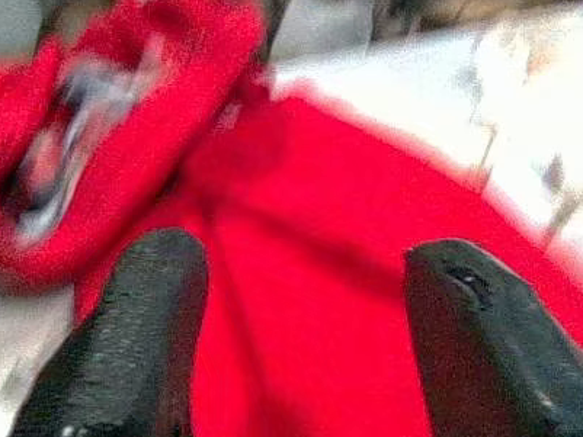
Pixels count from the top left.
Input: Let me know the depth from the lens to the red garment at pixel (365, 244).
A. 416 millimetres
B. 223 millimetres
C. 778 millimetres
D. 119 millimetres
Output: B. 223 millimetres
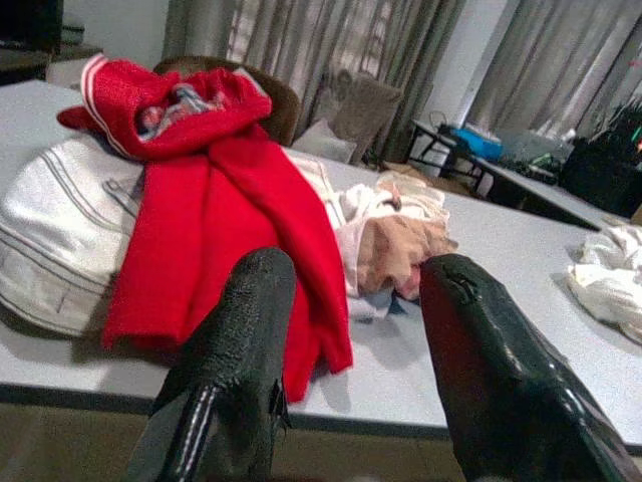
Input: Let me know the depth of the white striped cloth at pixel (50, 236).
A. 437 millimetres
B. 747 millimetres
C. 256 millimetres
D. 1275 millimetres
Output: C. 256 millimetres
